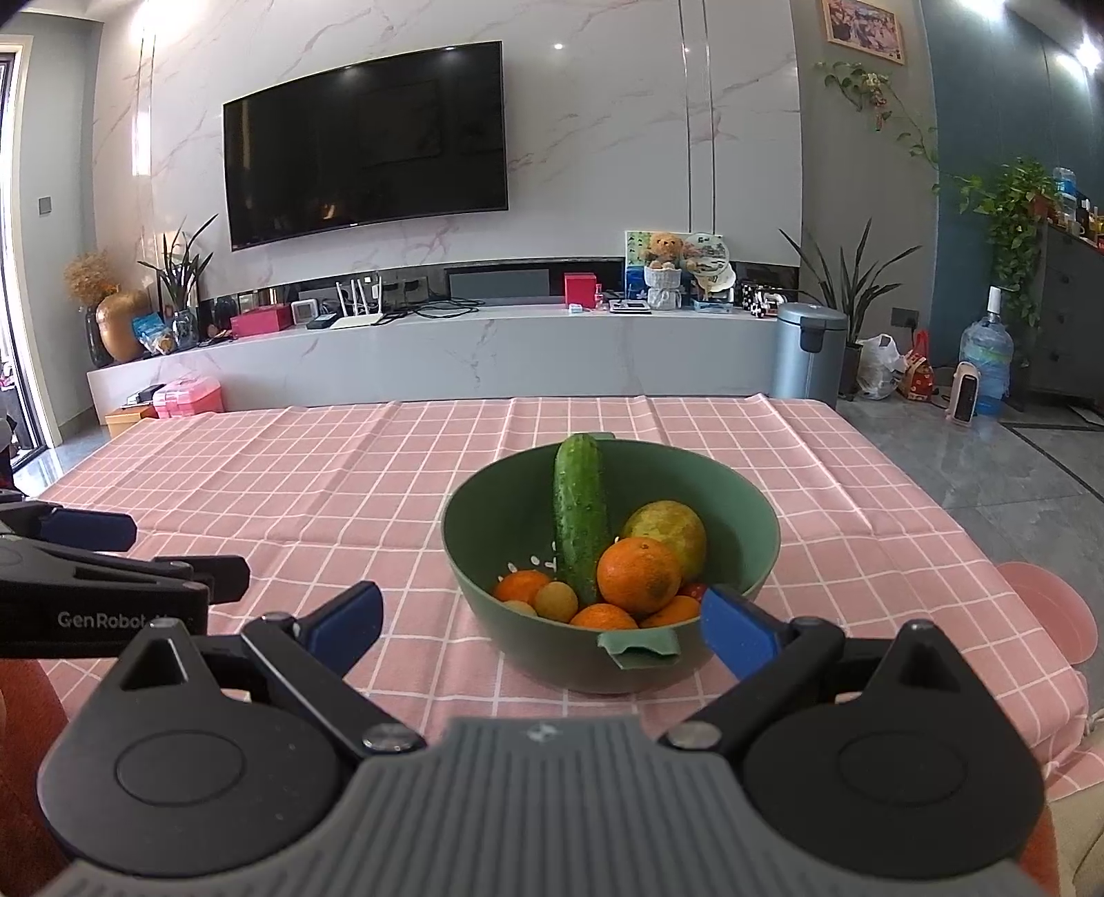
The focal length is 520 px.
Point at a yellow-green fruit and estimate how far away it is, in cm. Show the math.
Position in the image: (669, 528)
Edges: (638, 508), (705, 560)
Apparent span = sqrt((705 - 638)^2 + (560 - 508)^2) = 85 px
Physical span ≈ 5.4 cm
Distance from the camera = focal length * physical span / apparent span = 520 * 5.4 / 85 = 33.0 cm
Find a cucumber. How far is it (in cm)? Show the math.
Position in the image: (579, 518)
Edges: (553, 521), (608, 517)
Apparent span = sqrt((608 - 553)^2 + (521 - 517)^2) = 55 px
Physical span ≈ 3.4 cm
Distance from the camera = focal length * physical span / apparent span = 520 * 3.4 / 55 = 32.1 cm
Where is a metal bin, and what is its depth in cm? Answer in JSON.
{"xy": [807, 349], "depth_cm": 140.6}
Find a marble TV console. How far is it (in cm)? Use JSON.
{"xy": [448, 352], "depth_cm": 180.2}
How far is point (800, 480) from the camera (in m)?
0.47
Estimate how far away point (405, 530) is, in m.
0.42
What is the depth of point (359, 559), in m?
0.38
